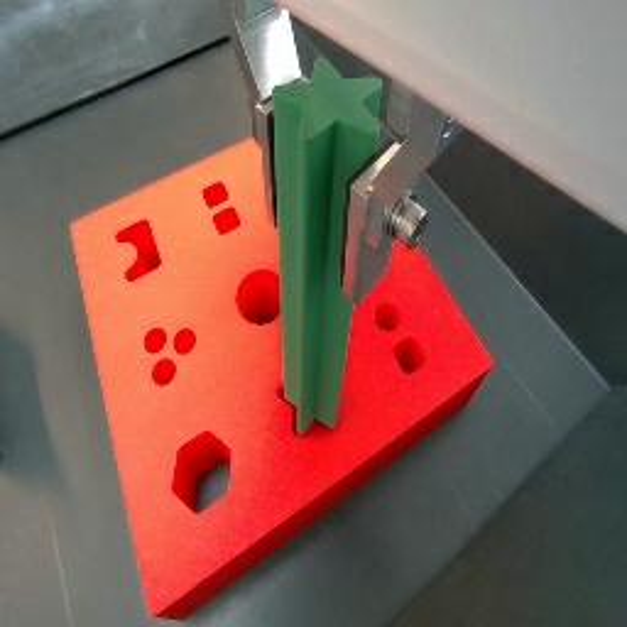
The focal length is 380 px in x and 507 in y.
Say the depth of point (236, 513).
The depth is 0.211 m.
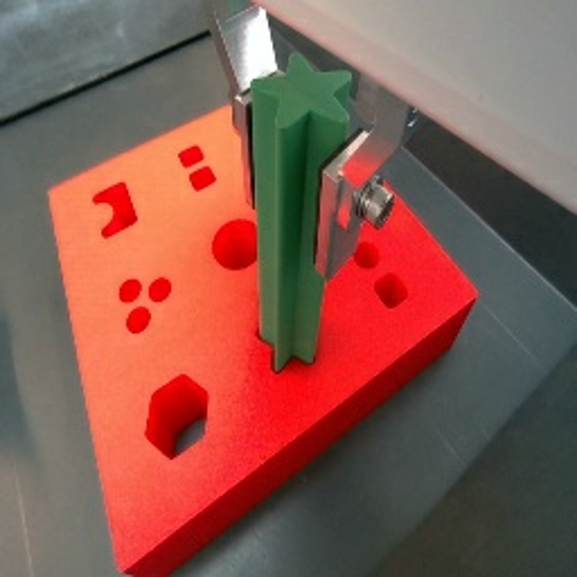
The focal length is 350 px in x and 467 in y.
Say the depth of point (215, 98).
The depth is 0.415 m.
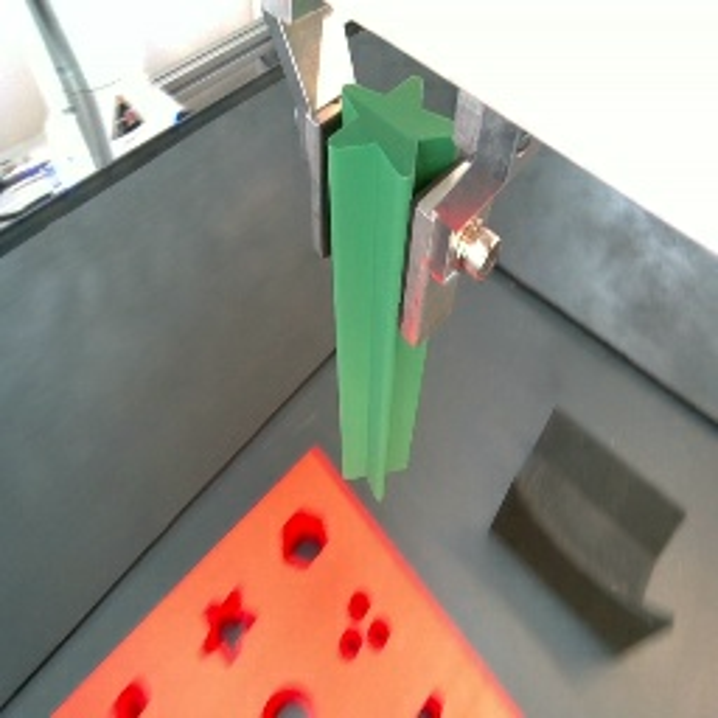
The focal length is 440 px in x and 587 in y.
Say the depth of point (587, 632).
The depth is 0.354 m.
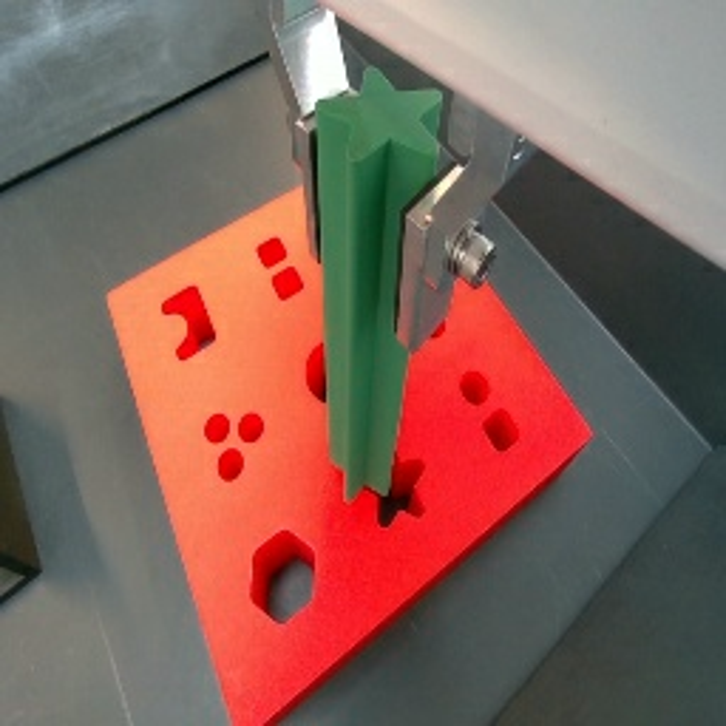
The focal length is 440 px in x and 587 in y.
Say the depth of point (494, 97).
The depth is 0.076 m.
